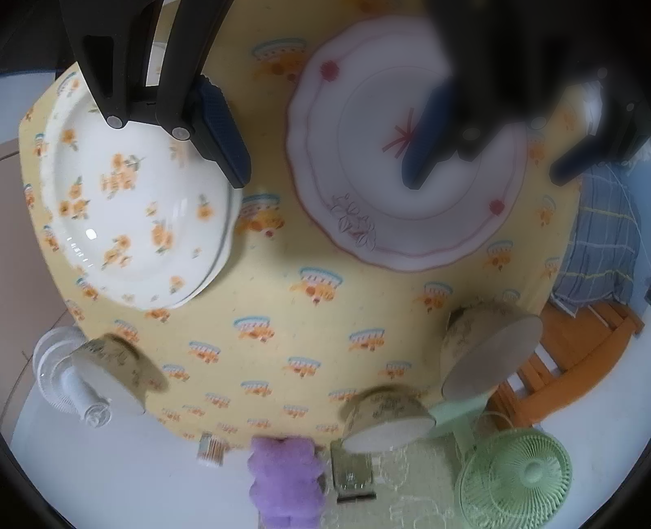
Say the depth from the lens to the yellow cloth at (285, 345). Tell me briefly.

24.6 cm from the camera.

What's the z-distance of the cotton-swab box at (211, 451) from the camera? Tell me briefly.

About 33.7 cm.

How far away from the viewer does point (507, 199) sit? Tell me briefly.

About 15.5 cm.

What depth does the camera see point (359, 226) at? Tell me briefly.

About 16.4 cm from the camera.

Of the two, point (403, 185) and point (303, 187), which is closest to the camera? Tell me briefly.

Should be point (303, 187).

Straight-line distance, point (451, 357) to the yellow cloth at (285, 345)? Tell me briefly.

Best guess: 16.4 cm.

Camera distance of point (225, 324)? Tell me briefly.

Depth: 22.9 cm.

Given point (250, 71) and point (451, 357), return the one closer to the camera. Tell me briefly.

Point (250, 71), it seems.

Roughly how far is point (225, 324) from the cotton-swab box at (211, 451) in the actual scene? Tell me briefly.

Roughly 36.6 cm in a straight line.

